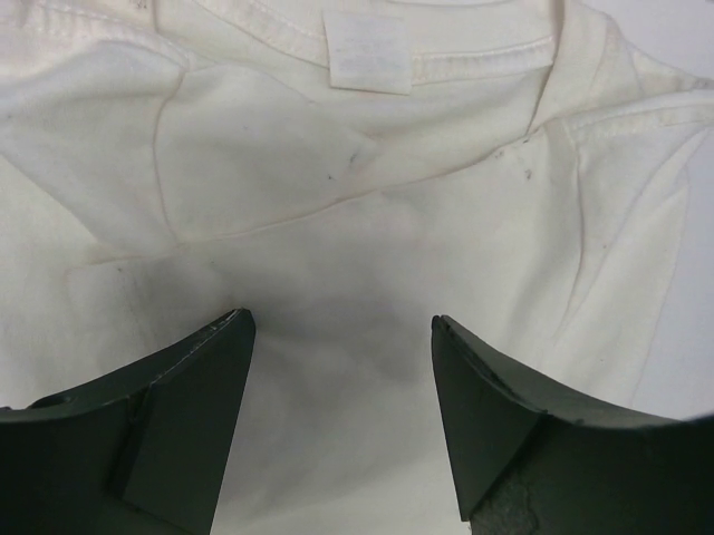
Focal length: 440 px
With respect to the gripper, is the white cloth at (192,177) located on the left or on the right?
Left
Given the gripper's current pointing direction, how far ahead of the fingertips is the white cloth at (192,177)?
Roughly 3.2 centimetres
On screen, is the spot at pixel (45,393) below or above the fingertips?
Below
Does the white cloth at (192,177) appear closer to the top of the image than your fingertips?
Yes
